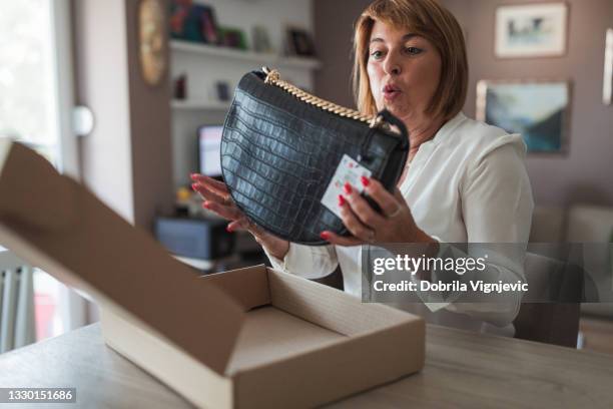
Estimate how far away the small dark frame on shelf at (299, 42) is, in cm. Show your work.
Endpoints: (301, 28), (301, 56)
Actual size ≈ 23.2 cm
Size in pixels = 56 - 28 = 28 px
Focal length ≈ 570 px
Depth = focal length * actual size / size in pixels = 570 * 23.2 / 28 = 472.3 cm
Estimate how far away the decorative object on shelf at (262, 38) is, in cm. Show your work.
Endpoints: (261, 25), (261, 52)
Actual size ≈ 19.3 cm
Size in pixels = 52 - 25 = 27 px
Depth = focal length * actual size / size in pixels = 570 * 19.3 / 27 = 407.4 cm
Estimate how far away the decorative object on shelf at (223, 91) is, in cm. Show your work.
Endpoints: (223, 80), (223, 101)
Actual size ≈ 14.3 cm
Size in pixels = 101 - 80 = 21 px
Depth = focal length * actual size / size in pixels = 570 * 14.3 / 21 = 388.1 cm
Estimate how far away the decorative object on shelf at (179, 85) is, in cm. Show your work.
Endpoints: (180, 73), (180, 100)
Actual size ≈ 16.1 cm
Size in pixels = 100 - 73 = 27 px
Depth = focal length * actual size / size in pixels = 570 * 16.1 / 27 = 339.9 cm
